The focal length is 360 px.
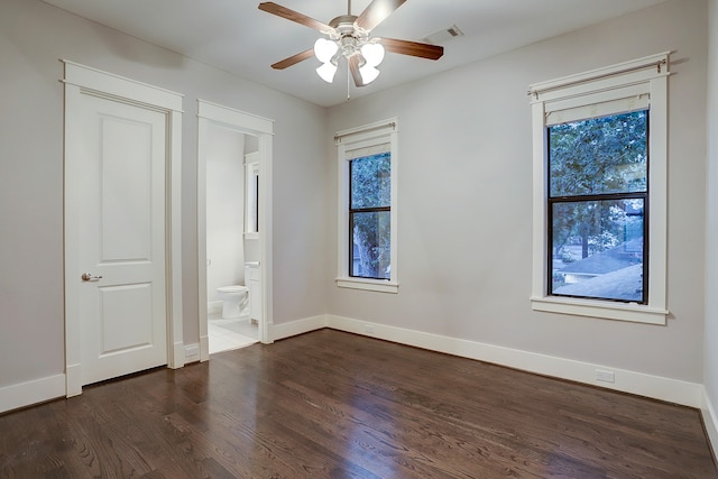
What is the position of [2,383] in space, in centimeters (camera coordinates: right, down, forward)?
(-251, 101, 256)

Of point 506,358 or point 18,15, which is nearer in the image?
point 18,15

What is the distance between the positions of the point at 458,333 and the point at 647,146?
7.70ft

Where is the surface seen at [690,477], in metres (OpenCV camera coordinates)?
(1.76, 1.26, 1.92)

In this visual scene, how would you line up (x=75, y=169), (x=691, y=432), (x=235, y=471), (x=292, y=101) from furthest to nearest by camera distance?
(x=292, y=101) → (x=75, y=169) → (x=691, y=432) → (x=235, y=471)

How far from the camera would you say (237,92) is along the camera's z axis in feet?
13.2

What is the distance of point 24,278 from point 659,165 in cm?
483

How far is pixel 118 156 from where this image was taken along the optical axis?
3186 mm

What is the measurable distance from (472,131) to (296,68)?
6.44 feet

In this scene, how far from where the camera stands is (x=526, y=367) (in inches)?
134

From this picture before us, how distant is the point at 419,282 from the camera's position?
4152 mm

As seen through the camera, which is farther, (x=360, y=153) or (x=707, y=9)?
(x=360, y=153)

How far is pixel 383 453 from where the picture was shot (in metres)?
2.12

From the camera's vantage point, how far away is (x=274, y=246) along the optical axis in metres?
4.42

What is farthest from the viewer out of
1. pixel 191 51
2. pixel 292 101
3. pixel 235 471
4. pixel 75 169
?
pixel 292 101

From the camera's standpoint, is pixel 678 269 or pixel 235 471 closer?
pixel 235 471

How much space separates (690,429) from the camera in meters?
2.38

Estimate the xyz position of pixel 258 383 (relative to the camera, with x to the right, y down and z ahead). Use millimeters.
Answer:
(-872, 1247, 3148)

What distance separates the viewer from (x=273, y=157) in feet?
14.4

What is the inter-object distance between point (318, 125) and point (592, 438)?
174 inches

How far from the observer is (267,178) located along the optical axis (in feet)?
14.3

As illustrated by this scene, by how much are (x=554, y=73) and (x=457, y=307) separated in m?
2.41

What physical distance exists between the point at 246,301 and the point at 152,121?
337 centimetres
